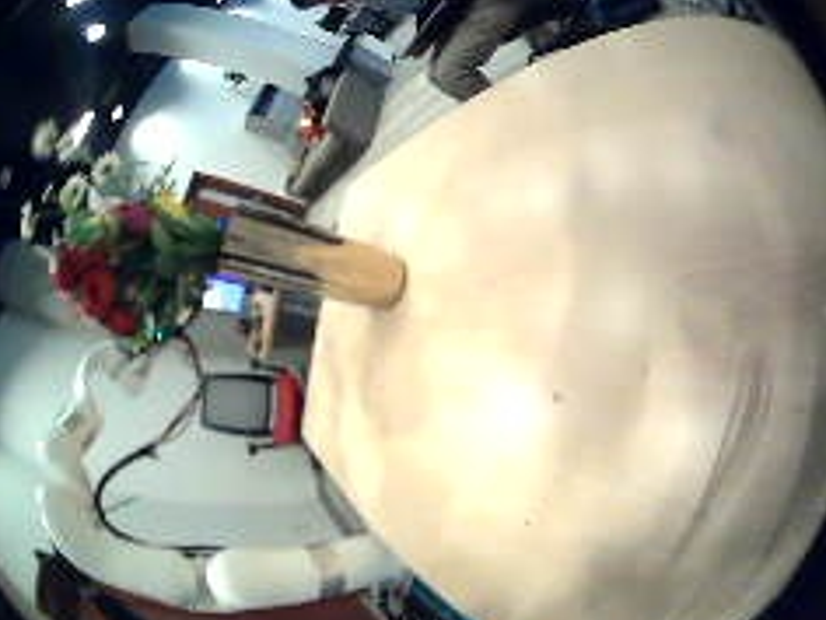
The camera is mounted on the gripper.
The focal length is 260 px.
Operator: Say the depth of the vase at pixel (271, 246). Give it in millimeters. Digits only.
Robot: 327
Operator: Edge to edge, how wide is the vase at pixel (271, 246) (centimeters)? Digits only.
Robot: 8.0
